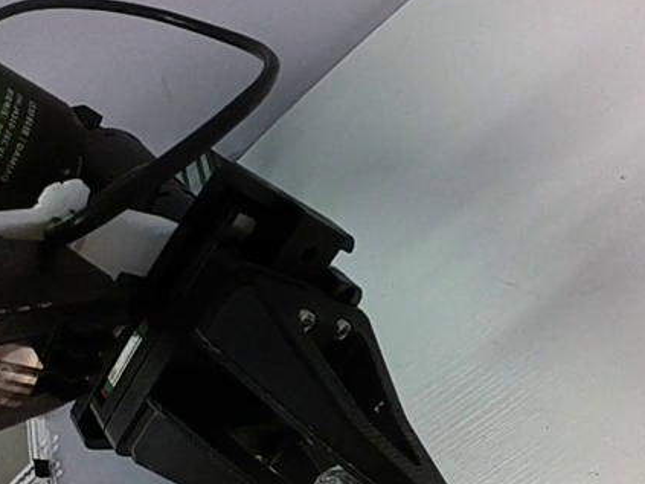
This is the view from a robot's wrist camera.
- Tell me if the spot at (583, 344) is farther away than the spot at (118, 461).
- no
- what depth is the spot at (159, 0) at
No need to be exact. Spell it out.
- forty-nine centimetres
- What's the extra depth of the spot at (639, 90) beyond the spot at (328, 313)? No need to be exact. Spell it out.
- twenty centimetres
- Along the viewing direction, how far away is the spot at (334, 293)? No need to be exact. Spell it out.
- seventeen centimetres
- How far into the scene is the spot at (296, 374), counting from the camera? No need to be exact. Spell it out.
- twelve centimetres
- Please determine how far apart the spot at (639, 90) and the spot at (296, 374) are. No need to be exact. Spell it out.
- thirty-eight centimetres
